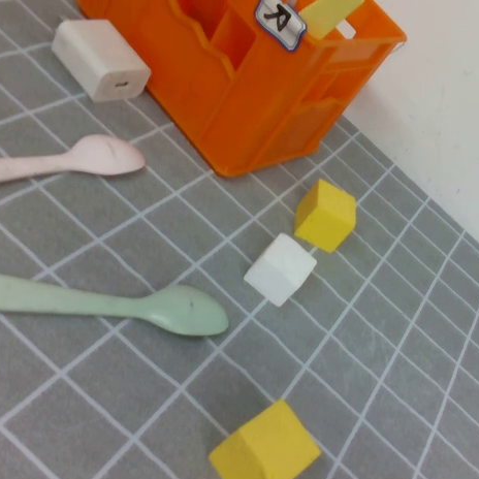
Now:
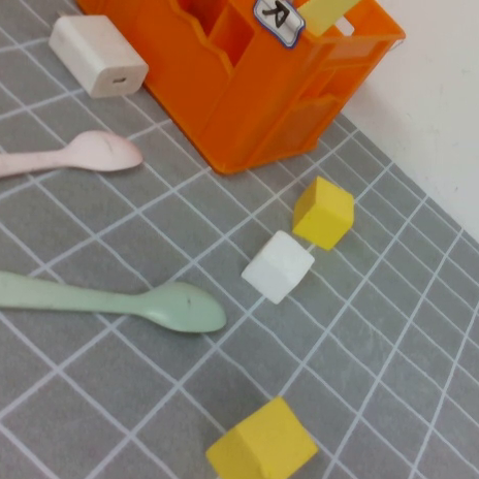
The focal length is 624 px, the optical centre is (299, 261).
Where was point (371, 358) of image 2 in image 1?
[373, 360]
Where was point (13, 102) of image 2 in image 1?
[16, 107]
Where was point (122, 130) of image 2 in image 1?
[124, 134]
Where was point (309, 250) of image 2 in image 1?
[311, 252]
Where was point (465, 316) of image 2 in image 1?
[467, 318]
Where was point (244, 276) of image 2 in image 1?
[246, 278]
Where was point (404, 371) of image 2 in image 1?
[406, 373]
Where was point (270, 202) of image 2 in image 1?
[272, 205]
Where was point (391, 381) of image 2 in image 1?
[394, 383]
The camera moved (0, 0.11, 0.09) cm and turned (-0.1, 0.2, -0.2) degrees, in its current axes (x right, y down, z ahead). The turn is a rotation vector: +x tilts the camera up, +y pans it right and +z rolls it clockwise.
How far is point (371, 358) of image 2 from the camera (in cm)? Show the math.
Same point in image 1: (373, 360)
Lens distortion: small
Corrected for the turn = (373, 360) rotated by (0.1, -0.2, 0.2) degrees = (370, 359)
Disparity in x = 370 - 371 = -1 px, too small to triangulate
Depth ≈ 44.6 cm
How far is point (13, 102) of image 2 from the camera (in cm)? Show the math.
Same point in image 1: (16, 107)
Lens distortion: small
Corrected for the turn = (16, 107) rotated by (0.1, -0.2, 0.2) degrees = (14, 105)
Disparity in y = 105 - 102 = 3 px, too small to triangulate
Depth ≈ 40.4 cm
